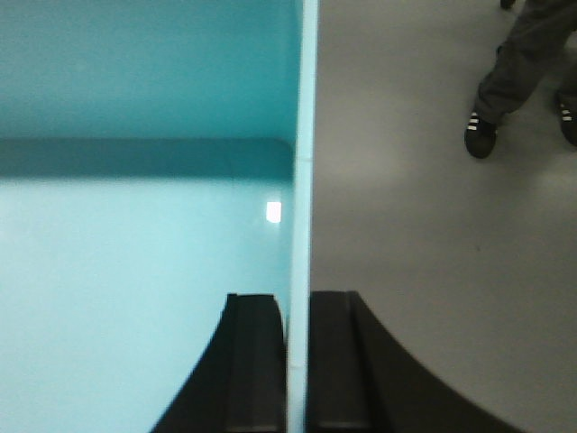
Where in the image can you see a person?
(522, 59)

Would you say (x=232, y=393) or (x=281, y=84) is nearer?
(x=232, y=393)

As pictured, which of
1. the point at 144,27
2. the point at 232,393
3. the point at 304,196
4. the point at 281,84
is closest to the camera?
the point at 232,393

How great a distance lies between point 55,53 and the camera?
8.29 inches

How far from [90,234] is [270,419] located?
0.17m

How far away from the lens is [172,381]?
0.734 feet

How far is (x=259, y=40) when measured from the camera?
0.667ft

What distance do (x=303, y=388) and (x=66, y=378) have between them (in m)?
0.17

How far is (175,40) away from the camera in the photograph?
20.6cm

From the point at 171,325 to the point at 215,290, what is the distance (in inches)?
1.03

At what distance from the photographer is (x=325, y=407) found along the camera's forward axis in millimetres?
80

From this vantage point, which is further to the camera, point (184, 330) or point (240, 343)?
point (184, 330)

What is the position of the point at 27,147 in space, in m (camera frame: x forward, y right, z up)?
(0.251, -0.146, 0.031)

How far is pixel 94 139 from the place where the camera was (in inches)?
9.95

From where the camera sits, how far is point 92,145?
249 mm

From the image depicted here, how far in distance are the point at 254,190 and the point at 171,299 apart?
2.74 inches

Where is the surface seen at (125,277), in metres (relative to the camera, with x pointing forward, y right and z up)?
(0.214, -0.078, -0.036)

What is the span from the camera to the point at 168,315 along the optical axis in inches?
8.50
